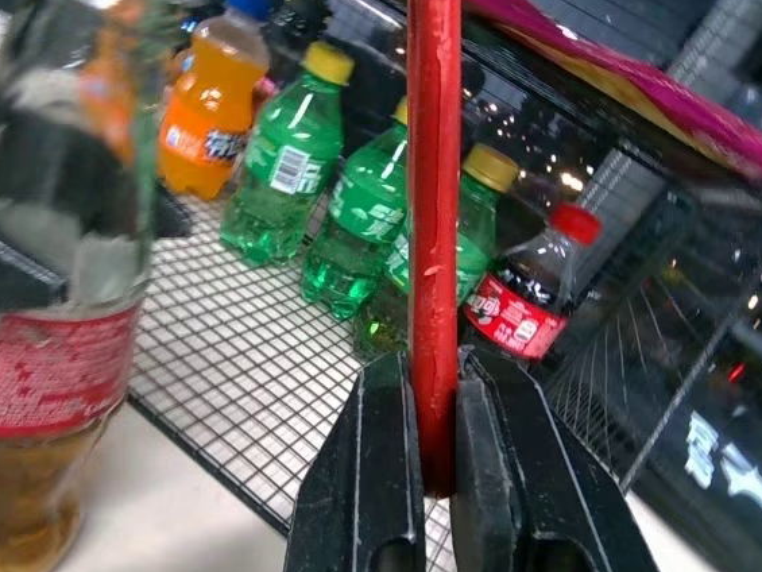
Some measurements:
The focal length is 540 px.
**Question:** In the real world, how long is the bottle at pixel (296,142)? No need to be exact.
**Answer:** I'd say 155 mm.

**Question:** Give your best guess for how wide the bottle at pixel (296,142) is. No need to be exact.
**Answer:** 57 mm or so.

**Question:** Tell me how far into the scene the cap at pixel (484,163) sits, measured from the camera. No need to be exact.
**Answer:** Maybe 310 mm.

